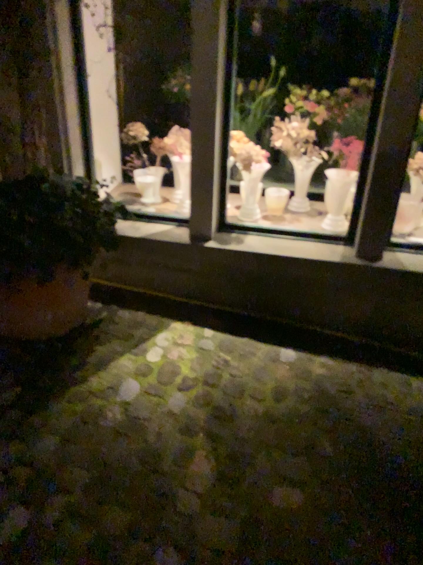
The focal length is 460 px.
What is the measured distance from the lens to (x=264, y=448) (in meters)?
1.67

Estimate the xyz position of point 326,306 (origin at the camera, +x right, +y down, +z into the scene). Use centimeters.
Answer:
(58, 15, 231)

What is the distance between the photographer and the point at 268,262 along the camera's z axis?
2.25 metres

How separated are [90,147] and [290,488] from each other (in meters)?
1.87

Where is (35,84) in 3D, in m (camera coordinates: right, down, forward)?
(-0.83, -0.91, 2.18)

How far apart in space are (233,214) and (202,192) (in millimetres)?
228

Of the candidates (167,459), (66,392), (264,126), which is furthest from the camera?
(264,126)

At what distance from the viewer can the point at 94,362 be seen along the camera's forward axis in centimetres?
199

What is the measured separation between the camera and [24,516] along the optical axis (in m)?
1.35

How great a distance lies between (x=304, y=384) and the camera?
199 centimetres

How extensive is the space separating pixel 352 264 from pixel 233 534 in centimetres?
129

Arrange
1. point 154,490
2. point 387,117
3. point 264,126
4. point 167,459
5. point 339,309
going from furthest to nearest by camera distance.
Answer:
point 264,126
point 339,309
point 387,117
point 167,459
point 154,490

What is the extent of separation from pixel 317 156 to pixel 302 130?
0.18 metres

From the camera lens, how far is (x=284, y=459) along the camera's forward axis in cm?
163

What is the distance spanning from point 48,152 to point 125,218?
0.55 meters

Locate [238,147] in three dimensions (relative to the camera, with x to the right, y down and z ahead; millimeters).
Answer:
(137, -643, 2307)

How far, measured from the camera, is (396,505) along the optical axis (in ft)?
4.98

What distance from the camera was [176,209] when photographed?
2.91 metres

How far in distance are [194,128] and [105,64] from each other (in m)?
0.55

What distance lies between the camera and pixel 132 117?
291cm

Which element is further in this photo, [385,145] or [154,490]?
[385,145]
